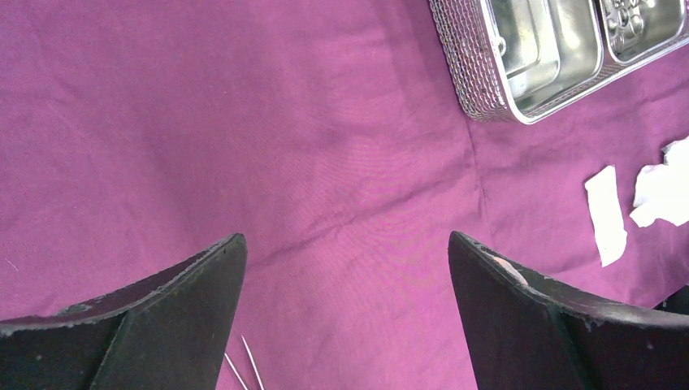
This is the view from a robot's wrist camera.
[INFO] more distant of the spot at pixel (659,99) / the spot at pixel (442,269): the spot at pixel (659,99)
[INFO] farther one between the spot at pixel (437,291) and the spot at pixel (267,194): the spot at pixel (437,291)
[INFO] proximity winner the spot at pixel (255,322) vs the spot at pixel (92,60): the spot at pixel (92,60)
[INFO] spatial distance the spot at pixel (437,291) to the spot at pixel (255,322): 18 centimetres
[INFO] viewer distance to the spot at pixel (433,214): 35 centimetres
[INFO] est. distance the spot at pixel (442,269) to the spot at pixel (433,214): 6 centimetres
